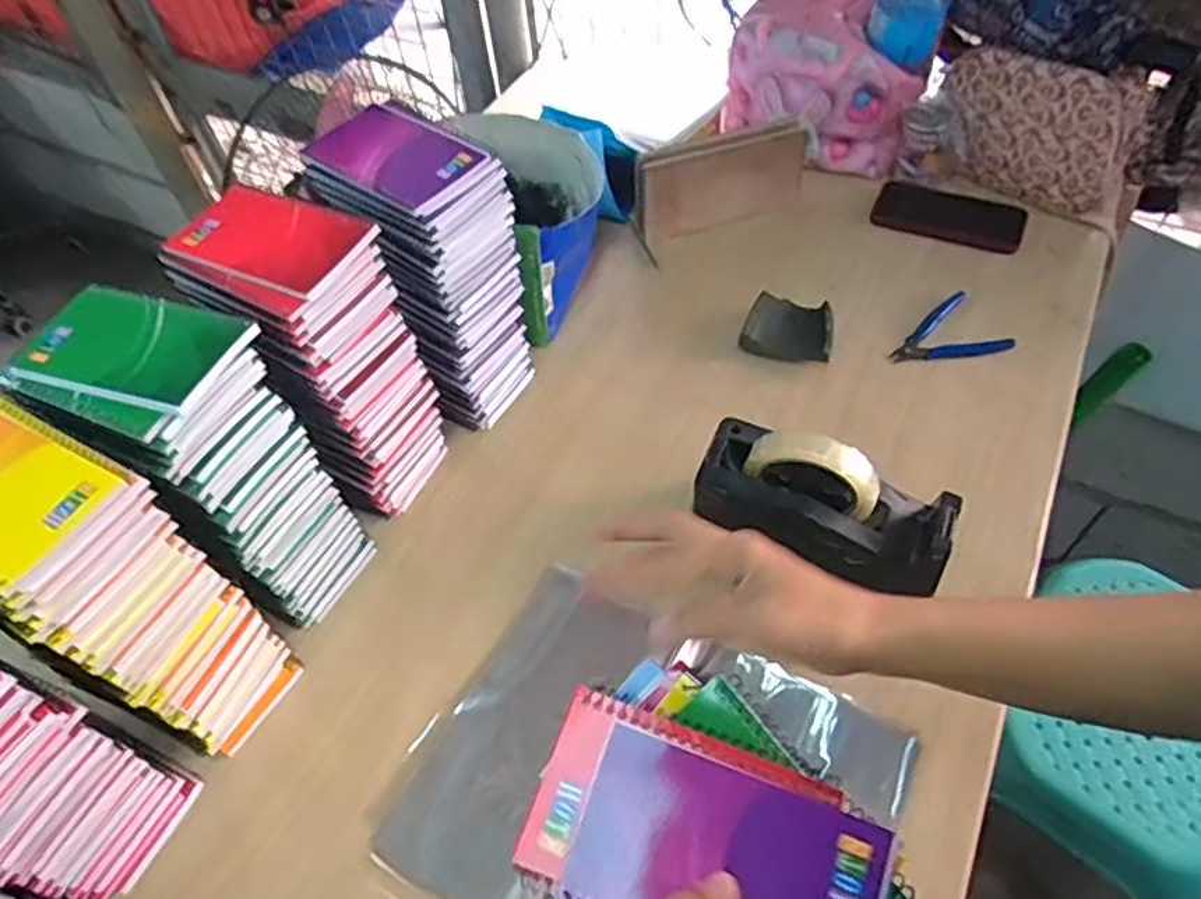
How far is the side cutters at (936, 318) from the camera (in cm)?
79.8
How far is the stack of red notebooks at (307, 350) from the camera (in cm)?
66.5
